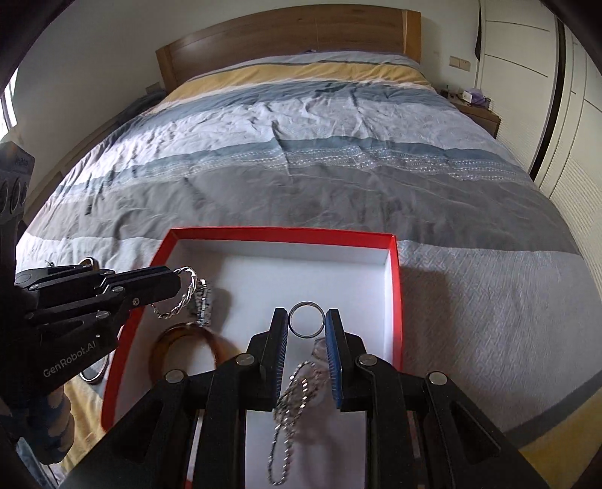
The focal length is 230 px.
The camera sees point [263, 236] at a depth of 18.8 centimeters.
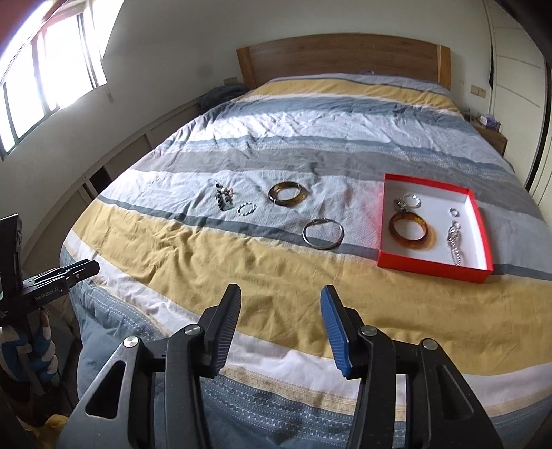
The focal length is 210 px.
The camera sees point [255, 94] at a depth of 128.7 centimeters.
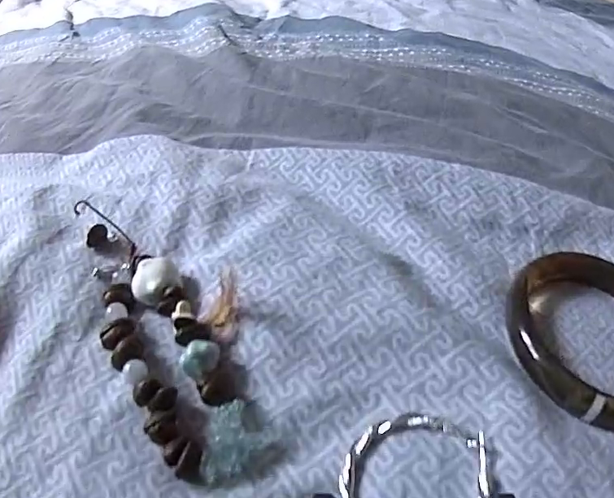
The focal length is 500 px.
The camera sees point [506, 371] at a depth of 13.8 centimeters.
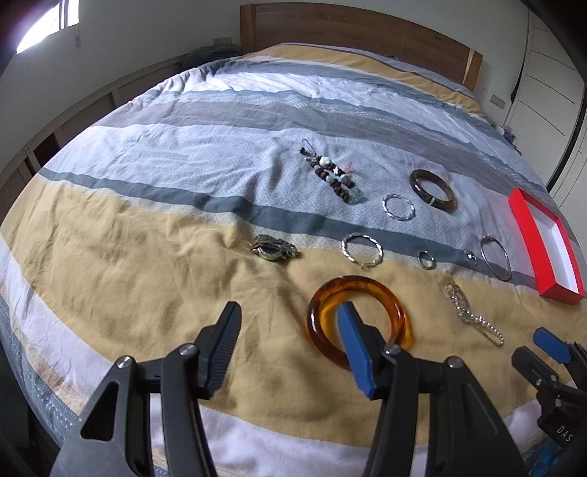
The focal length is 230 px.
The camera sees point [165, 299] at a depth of 16.1 centimeters.
